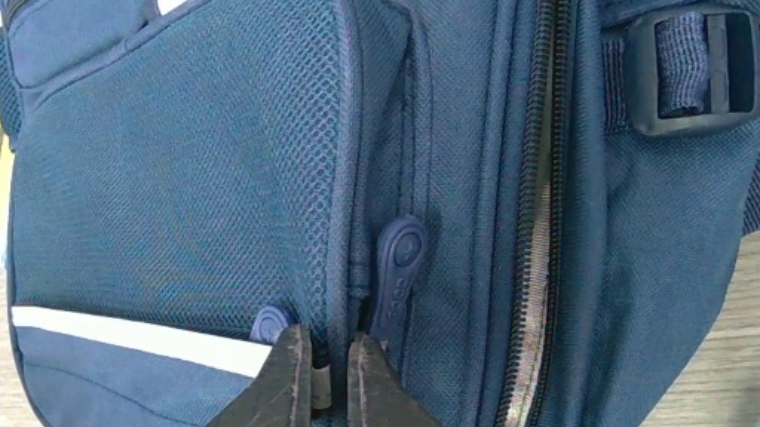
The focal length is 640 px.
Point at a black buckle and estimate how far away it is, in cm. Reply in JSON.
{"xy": [742, 39], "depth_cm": 16.7}
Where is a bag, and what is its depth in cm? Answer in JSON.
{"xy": [432, 156], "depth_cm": 14.8}
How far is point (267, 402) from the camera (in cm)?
10.0
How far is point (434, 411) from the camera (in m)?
0.153
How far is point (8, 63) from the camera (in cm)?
31.4
